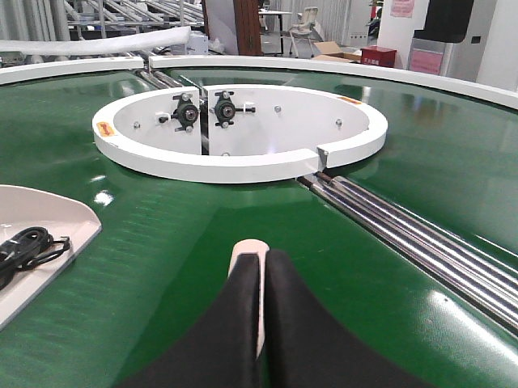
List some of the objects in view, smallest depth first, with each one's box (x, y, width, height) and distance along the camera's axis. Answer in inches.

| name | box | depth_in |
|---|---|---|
| black cable | [0, 226, 70, 64] | 17.4 |
| metal rail | [299, 173, 219, 162] | 17.9 |
| black metal fitting | [171, 93, 28, 39] | 42.4 |
| white curved plastic track | [92, 85, 296, 98] | 45.5 |

